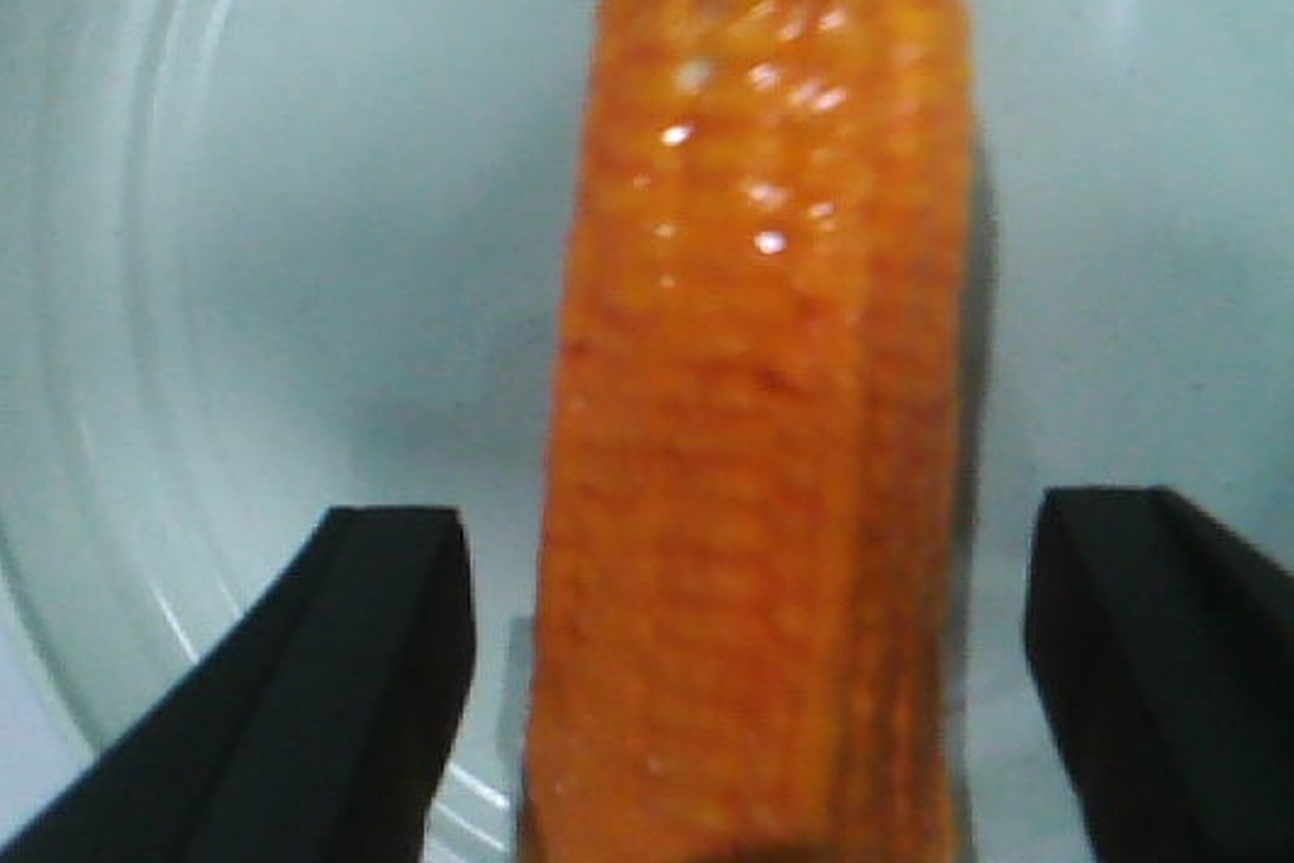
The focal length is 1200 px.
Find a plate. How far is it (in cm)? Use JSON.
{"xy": [169, 196], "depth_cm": 16.2}
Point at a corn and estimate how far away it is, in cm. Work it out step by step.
Location: (763, 340)
Edges: (564, 300), (961, 311)
Size in the image = sqrt((961 - 564)**2 + (311 - 300)**2) = 397 px
Physical size ~ 3.8 cm
Distance = focal length * physical size / size in the image = 1200 * 3.8 / 397 = 11.5 cm
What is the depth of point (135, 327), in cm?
16.3
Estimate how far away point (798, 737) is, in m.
0.106
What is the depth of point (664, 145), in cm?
10.8
